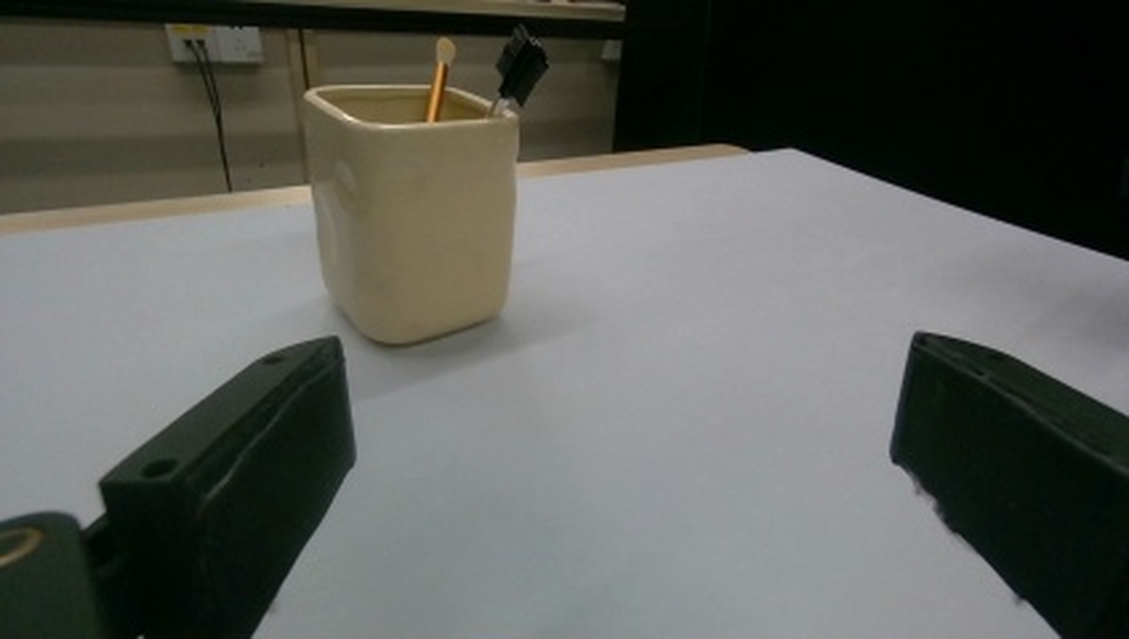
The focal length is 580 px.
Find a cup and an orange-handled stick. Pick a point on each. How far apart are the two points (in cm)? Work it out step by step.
Cup: pixel (414, 211), depth ≈ 25.1 cm
Orange-handled stick: pixel (440, 75), depth ≈ 30.5 cm
Difference across the image ≈ 8.2 cm
Depth difference = 30.5 - 25.1 = 5.4 cm
Distance = sqrt(difference across the image^2 + depth difference^2) = sqrt(8.2^2 + 5.4^2) = 9.8 cm
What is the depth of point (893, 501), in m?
0.24
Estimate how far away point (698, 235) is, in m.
0.46
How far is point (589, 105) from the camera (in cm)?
190.2
